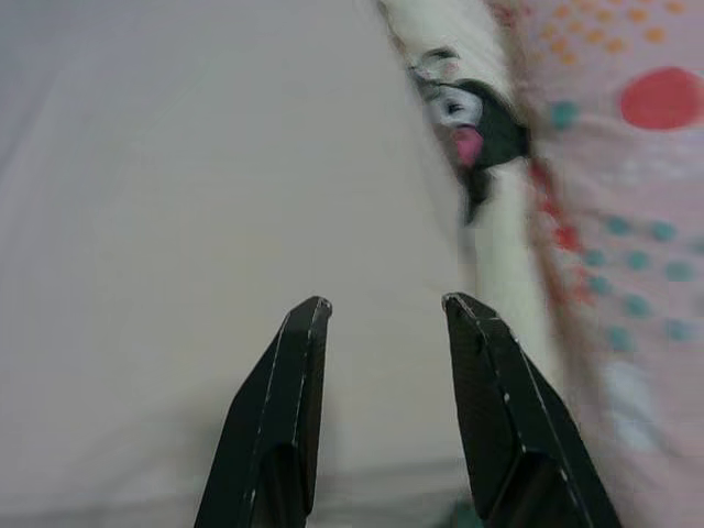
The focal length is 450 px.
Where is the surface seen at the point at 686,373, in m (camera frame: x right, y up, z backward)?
(0.186, -0.061, -0.253)

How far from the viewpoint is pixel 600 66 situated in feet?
1.195

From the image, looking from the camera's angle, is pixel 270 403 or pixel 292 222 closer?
pixel 270 403

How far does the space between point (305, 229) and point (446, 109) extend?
0.655 ft

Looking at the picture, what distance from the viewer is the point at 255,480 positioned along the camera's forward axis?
0.206 ft

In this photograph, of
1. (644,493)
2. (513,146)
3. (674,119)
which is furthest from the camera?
(513,146)

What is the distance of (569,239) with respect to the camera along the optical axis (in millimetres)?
329

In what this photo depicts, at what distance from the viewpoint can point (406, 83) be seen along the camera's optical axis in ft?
1.731

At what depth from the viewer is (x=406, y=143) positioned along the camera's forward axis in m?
0.482

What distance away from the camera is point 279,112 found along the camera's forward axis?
0.505 m

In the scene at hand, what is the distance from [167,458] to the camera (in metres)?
0.303

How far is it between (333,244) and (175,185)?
16.5cm

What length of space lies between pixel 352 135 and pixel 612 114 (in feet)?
0.818

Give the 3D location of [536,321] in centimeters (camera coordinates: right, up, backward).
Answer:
(13.3, -4.2, -33.3)

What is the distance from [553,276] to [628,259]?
51 mm

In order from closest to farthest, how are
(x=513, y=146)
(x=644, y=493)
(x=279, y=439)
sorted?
(x=279, y=439) → (x=644, y=493) → (x=513, y=146)

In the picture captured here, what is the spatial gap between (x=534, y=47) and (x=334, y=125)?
0.213 m

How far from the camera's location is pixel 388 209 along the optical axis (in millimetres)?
438

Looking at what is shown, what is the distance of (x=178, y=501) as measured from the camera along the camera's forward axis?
0.987 ft

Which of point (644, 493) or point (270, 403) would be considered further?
point (644, 493)

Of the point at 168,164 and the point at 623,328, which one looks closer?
the point at 623,328

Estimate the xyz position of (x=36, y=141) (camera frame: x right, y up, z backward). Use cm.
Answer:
(-32.7, 12.7, -45.9)

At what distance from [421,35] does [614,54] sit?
0.233 meters
